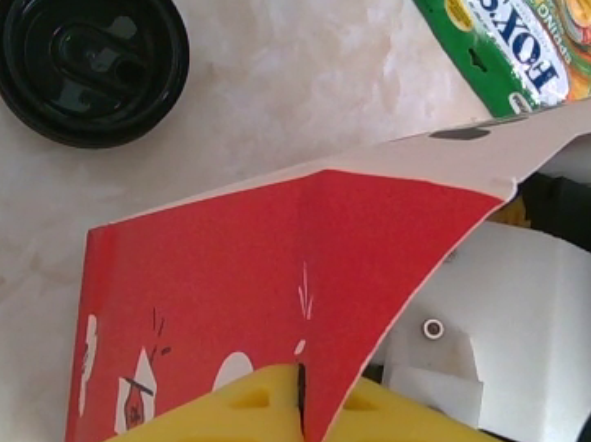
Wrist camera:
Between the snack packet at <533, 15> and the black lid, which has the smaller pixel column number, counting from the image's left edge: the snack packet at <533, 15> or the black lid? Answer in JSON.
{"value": "the black lid"}

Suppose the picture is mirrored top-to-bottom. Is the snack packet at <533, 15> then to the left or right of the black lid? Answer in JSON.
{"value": "right"}

